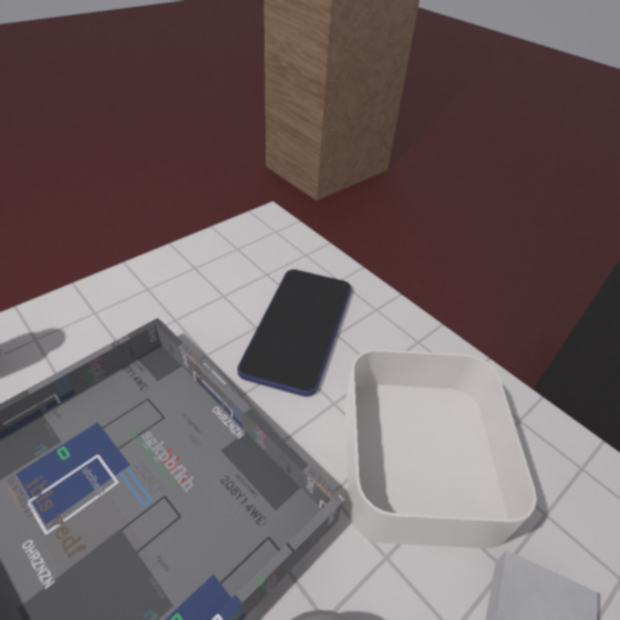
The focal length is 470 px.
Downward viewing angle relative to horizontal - 45°
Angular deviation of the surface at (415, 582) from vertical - 90°
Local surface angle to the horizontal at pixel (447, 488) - 0°
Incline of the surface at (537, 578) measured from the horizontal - 0°
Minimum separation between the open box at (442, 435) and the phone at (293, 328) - 27 mm
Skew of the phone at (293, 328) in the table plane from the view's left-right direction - 74°
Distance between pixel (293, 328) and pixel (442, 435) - 172 mm
